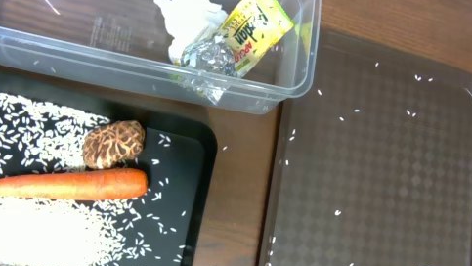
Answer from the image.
**Question:** Would turning the camera left reduce the error in centring the orange carrot?
**Answer:** Yes.

**Question:** Suppose this photo were printed on window glass so it reads correctly from indoors. Seen from outdoors, is the crumpled white-silver wrapper to the left or right of the brown mushroom cap at (111, 143)?
**Answer:** Left.

**Question:** Looking from the camera, where would a wedge on the brown mushroom cap at (111, 143) stop it from drifting sideways into the crumpled white-silver wrapper, left or right?
**Answer:** Right.

